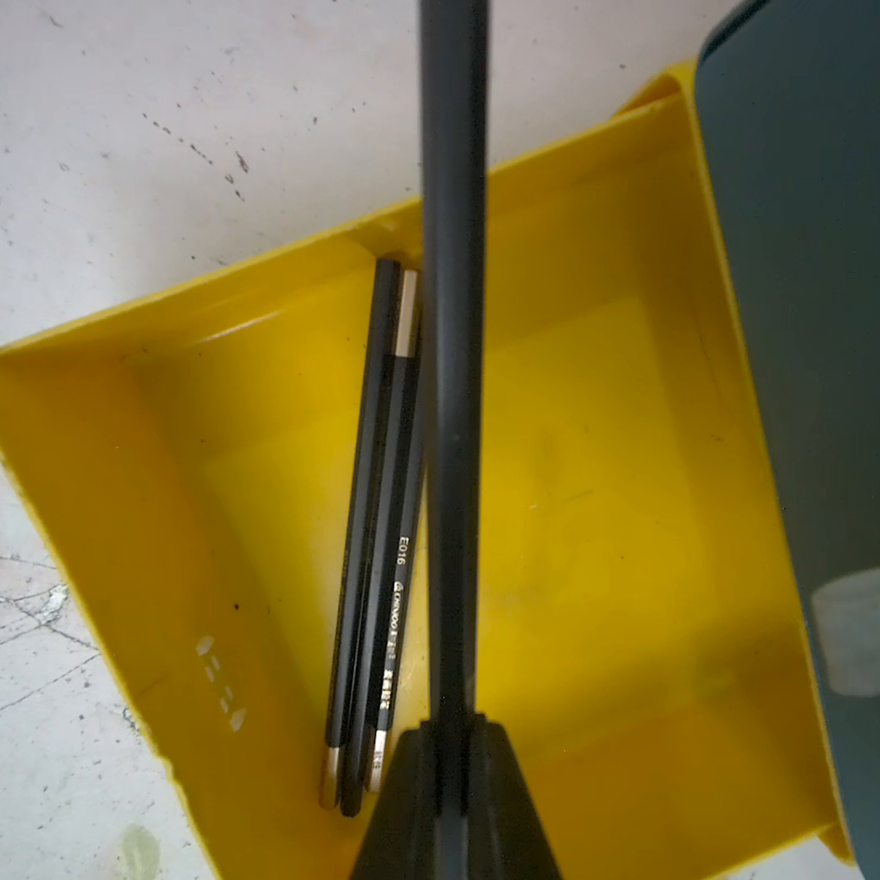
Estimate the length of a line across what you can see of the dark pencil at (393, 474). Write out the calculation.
Real span ≈ 17.6 cm
Edge pixels: (353, 814), (417, 274)
Span in pixels = √((417 − 353)² + (814 − 274)²) = 544 px
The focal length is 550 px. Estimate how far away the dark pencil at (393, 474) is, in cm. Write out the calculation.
Distance from the camera = focal length × real span ÷ span in pixels = 550 × 17.6 ÷ 544 = 17.8 cm
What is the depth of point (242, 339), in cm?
17.4
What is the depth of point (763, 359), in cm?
11.2
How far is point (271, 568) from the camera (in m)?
0.186
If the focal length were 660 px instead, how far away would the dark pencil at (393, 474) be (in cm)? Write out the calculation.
Distance from the camera = focal length × real span ÷ span in pixels = 660 × 17.6 ÷ 544 = 21.4 cm
